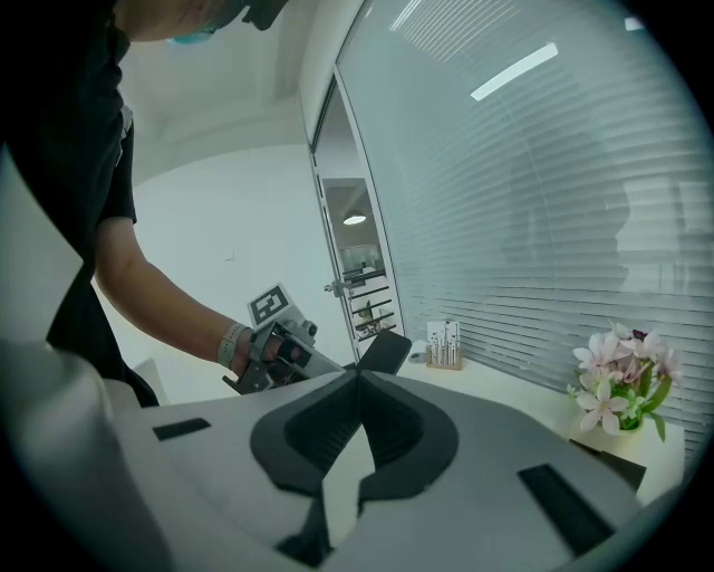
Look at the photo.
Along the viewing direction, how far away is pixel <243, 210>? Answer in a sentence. Its depth is about 129.9 cm.
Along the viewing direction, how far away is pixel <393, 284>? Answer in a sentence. Its depth is about 71.4 cm.
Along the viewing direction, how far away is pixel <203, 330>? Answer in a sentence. Its depth is about 20.3 cm.
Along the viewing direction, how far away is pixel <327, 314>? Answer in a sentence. Its depth is about 153.8 cm.
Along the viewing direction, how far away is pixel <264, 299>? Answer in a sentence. Its depth is about 23.2 cm.
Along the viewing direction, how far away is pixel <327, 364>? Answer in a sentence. Its depth is about 18.2 cm.
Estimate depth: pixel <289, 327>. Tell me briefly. About 21.7 cm.
